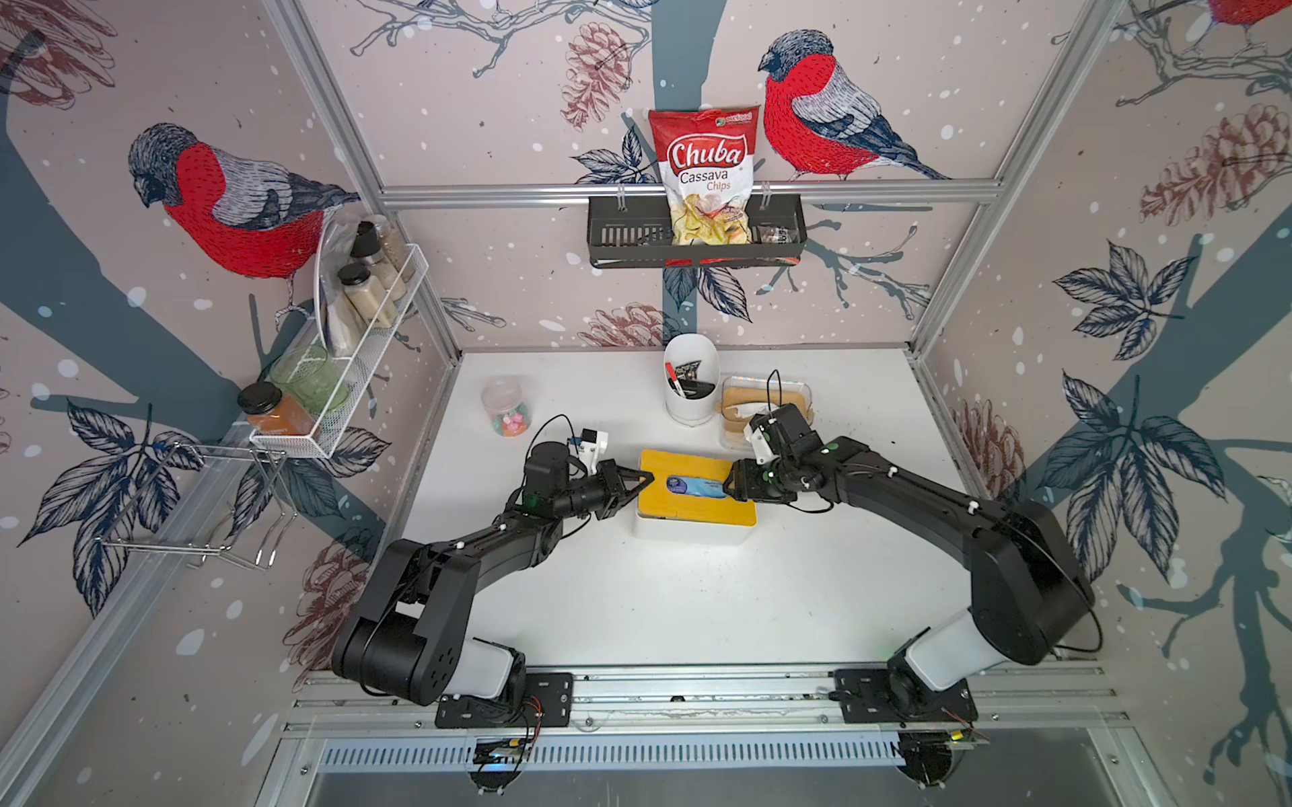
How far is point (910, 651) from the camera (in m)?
0.64
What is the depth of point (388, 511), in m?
1.00
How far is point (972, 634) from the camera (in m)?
0.52
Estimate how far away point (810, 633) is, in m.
0.83
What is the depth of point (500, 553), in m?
0.56
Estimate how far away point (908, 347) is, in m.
1.26
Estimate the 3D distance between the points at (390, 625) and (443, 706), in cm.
40.3
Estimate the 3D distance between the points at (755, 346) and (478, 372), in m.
0.70
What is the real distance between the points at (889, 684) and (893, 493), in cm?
31.9
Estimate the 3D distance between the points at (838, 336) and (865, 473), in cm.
73.5
